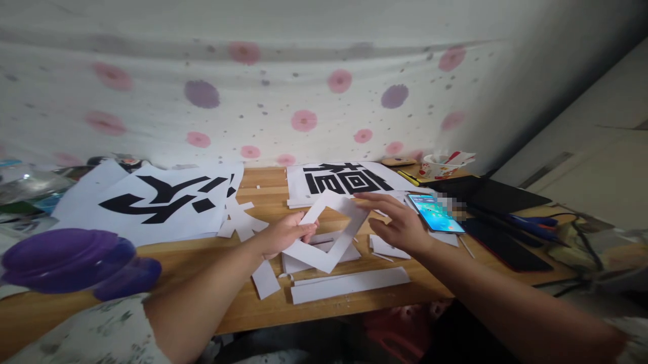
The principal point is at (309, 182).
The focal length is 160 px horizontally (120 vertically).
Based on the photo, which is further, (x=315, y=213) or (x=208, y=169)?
(x=208, y=169)

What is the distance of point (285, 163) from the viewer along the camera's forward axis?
682 millimetres

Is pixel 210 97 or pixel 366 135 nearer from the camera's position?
pixel 210 97

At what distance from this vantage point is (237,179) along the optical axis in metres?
0.573

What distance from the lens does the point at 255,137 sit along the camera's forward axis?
57.9 centimetres

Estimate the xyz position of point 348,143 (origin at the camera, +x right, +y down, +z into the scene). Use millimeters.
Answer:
(157, -210, 646)

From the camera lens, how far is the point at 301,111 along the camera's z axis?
1.762ft

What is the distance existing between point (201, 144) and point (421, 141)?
0.882m

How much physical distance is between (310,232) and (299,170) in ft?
1.357

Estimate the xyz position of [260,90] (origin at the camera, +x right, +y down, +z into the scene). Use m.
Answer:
(-0.146, -0.363, 0.473)

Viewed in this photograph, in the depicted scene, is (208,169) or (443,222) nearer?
(443,222)

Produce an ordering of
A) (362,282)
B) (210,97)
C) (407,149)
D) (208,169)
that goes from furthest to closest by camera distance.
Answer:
(407,149)
(208,169)
(210,97)
(362,282)

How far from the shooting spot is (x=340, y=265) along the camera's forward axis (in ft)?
0.966

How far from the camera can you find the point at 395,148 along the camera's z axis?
2.280 feet

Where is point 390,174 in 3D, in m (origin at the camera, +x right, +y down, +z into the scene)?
(0.302, -0.042, 0.596)

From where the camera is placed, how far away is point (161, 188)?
0.501 metres

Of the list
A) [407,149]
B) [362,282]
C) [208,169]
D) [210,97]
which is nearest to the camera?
[362,282]

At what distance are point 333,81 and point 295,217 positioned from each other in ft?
1.761

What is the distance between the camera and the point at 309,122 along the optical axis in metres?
0.565

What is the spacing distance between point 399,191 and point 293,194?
1.071 ft

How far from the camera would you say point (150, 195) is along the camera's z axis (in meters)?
0.461

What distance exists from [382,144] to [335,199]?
0.538 m

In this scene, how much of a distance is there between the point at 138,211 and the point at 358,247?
1.817 ft
